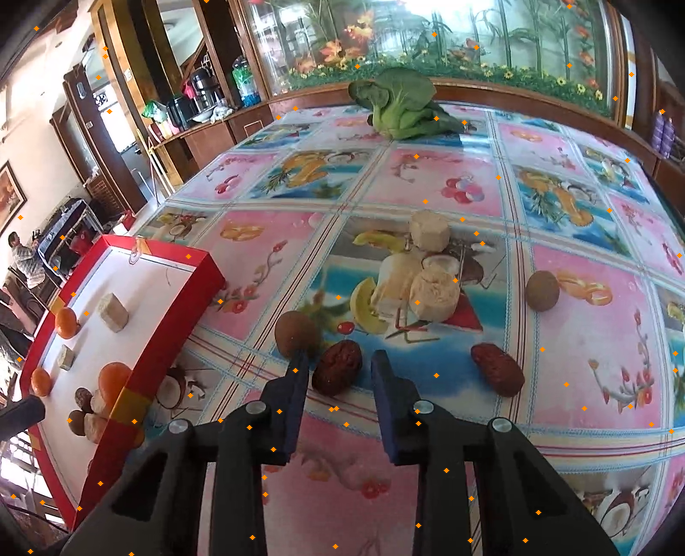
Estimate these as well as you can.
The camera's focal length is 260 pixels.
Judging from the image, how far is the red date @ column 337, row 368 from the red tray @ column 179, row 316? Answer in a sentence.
The real-world distance between the red date @ column 337, row 368 and the red tray @ column 179, row 316 is approximately 4.4 in.
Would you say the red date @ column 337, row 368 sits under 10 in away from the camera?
yes
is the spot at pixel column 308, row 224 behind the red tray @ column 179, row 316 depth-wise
yes
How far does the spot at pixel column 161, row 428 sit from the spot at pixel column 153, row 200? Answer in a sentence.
The distance separating the spot at pixel column 153, row 200 and the spot at pixel column 161, row 428 is roughly 144.9 in.
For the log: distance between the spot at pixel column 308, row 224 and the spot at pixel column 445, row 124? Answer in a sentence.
Measured point to point, the spot at pixel column 308, row 224 and the spot at pixel column 445, row 124 are 8.6 in apart.
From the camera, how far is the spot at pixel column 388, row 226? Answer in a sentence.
From the look of it, the spot at pixel column 388, row 226 is 7.4 in from the camera.
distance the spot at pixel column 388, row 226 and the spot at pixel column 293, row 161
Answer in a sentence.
The distance separating the spot at pixel column 388, row 226 and the spot at pixel column 293, row 161 is roughly 7.7 in.
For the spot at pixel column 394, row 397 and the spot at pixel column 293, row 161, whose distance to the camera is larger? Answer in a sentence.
Of the spot at pixel column 394, row 397 and the spot at pixel column 293, row 161, the one farther from the camera is the spot at pixel column 293, row 161.
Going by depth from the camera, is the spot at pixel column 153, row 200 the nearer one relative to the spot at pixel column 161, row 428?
no
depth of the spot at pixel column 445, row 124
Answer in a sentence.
The camera sees the spot at pixel column 445, row 124 at a depth of 10.1 in.
